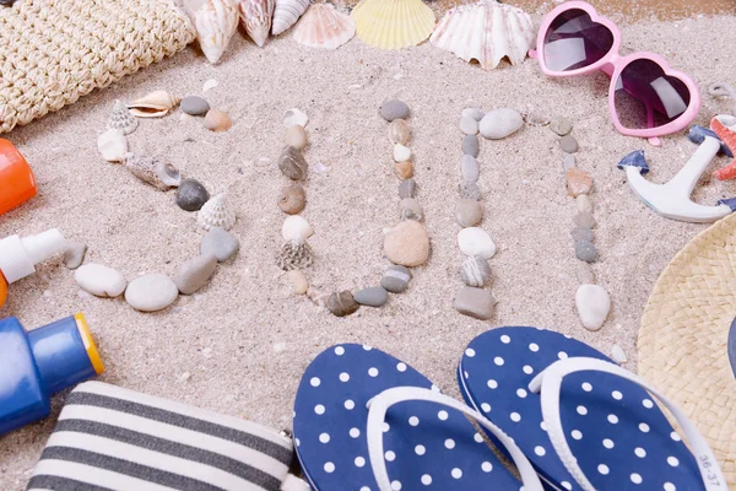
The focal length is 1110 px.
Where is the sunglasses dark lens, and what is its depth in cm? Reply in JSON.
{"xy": [649, 96], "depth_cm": 91.9}
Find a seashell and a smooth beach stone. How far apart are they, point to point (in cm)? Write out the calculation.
Seashell: pixel (153, 171), depth ~ 83.7 cm
Smooth beach stone: pixel (151, 292), depth ~ 77.6 cm
Gap across the image ~ 8.9 cm
Depth gap = 83.7 - 77.6 = 6.1 cm
Total distance = sqrt(gap across the image**2 + depth gap**2) = sqrt(8.9**2 + 6.1**2) = 10.8 cm
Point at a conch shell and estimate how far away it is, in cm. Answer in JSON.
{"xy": [153, 104], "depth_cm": 88.9}
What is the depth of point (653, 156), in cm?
90.1
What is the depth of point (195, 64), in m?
0.94
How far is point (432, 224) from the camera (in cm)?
84.1
